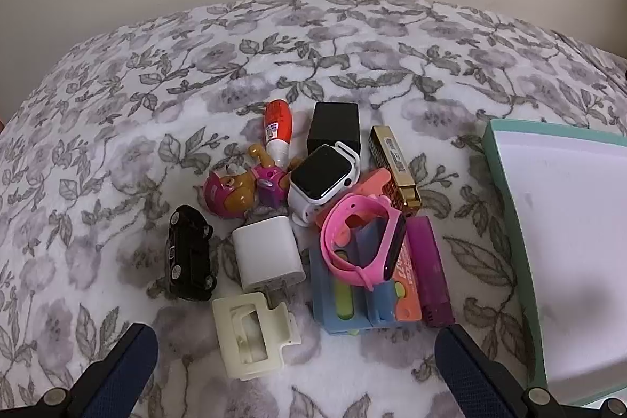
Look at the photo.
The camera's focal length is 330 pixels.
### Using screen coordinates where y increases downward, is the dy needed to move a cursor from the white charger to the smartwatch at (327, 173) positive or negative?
negative

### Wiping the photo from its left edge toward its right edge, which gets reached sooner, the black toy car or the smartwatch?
the black toy car

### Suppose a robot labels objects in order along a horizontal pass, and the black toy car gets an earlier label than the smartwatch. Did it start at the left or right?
left

